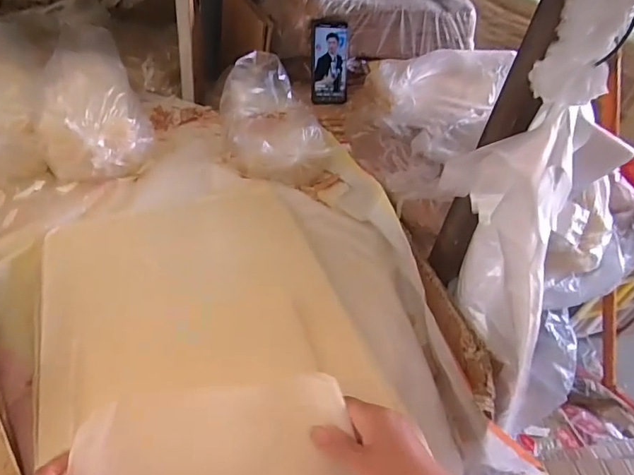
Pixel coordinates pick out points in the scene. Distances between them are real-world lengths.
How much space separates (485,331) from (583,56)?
284 mm

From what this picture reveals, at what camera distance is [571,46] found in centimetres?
37.7

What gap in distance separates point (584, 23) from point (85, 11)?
1.16 m

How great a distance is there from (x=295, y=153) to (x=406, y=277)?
0.846 ft

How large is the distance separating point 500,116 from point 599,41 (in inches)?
4.43

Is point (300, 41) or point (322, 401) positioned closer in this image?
point (322, 401)

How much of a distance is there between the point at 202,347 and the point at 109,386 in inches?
3.80

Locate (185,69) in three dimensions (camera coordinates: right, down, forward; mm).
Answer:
(-273, -347, 879)

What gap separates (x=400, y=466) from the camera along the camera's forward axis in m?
0.35

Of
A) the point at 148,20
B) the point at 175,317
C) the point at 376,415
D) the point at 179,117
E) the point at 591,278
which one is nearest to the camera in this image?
the point at 376,415

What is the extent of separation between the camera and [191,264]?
555 millimetres

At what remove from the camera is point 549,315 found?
849 mm

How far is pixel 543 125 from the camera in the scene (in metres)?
0.39

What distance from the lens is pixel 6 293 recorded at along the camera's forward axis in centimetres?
50.7

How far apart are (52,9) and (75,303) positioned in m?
0.97

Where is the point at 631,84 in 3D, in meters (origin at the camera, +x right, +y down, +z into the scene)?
(0.980, -0.482, 1.473)

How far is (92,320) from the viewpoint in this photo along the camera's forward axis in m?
0.47

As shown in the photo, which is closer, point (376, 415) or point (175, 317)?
point (376, 415)

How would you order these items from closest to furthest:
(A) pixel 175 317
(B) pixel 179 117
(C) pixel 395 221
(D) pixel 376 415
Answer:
(D) pixel 376 415
(A) pixel 175 317
(C) pixel 395 221
(B) pixel 179 117

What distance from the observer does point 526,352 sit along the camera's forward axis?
0.45 metres

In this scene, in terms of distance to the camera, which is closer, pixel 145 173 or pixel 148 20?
pixel 145 173

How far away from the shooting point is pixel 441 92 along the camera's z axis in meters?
0.95

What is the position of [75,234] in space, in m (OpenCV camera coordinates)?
(-0.334, -0.004, 0.574)
